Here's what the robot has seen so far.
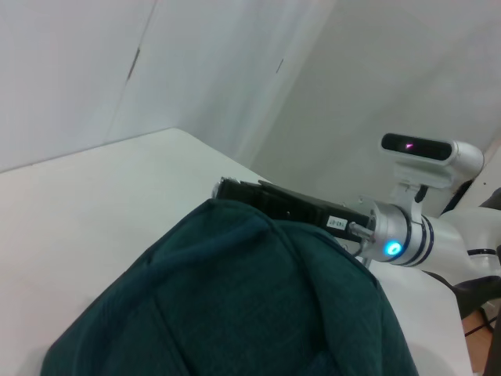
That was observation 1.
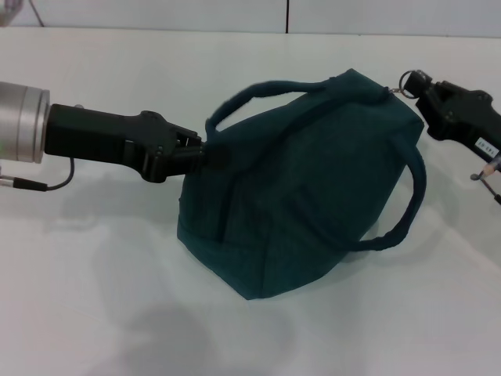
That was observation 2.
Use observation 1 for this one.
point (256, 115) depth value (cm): 138
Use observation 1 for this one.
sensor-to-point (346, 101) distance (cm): 157
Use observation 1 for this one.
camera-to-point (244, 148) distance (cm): 149
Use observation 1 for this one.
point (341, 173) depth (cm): 163
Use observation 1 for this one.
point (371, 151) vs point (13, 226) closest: point (13, 226)
